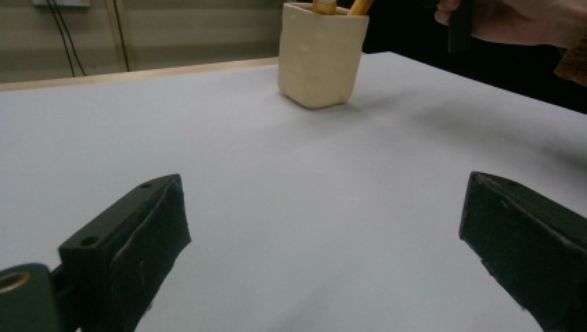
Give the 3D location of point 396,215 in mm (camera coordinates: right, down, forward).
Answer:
(79, 38, 231)

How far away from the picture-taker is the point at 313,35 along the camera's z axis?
31.9 centimetres

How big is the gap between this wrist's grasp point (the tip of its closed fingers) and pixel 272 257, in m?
0.090

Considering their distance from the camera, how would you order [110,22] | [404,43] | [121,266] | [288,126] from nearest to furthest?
[121,266] → [288,126] → [404,43] → [110,22]

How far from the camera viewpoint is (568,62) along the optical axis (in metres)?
0.309

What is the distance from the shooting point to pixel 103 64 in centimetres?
126.7

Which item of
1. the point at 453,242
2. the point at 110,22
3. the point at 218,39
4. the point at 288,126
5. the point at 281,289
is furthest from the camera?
the point at 218,39

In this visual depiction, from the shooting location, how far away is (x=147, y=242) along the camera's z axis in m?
0.072

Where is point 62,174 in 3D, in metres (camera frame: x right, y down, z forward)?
(-0.175, 0.007, 0.225)

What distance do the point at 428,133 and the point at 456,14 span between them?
0.456 feet

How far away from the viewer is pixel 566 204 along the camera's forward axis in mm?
268

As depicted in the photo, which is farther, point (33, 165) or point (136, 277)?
point (33, 165)

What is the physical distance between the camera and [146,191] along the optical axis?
0.079 meters

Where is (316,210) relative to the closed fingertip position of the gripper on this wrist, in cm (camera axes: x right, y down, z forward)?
(0.7, 2.6, 11.1)

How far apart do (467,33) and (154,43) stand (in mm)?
1383

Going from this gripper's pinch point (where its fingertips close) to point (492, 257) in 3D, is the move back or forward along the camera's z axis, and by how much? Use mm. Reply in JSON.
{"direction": "back", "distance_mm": 35}

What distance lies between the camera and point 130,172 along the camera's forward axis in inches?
9.35

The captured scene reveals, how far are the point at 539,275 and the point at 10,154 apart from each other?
0.331m

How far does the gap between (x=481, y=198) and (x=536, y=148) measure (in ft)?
1.198

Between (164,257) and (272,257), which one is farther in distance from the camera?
(272,257)

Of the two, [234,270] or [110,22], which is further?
[110,22]

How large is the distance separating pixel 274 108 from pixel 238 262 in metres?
0.225

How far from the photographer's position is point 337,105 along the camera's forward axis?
1.296 ft

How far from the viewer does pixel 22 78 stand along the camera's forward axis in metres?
1.109

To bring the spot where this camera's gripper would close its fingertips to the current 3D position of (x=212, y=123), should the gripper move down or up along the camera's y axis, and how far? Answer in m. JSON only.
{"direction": "up", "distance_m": 0.052}

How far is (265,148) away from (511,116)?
37.9 centimetres

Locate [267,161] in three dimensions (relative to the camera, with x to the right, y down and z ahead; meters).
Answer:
(-0.023, -0.005, 0.271)
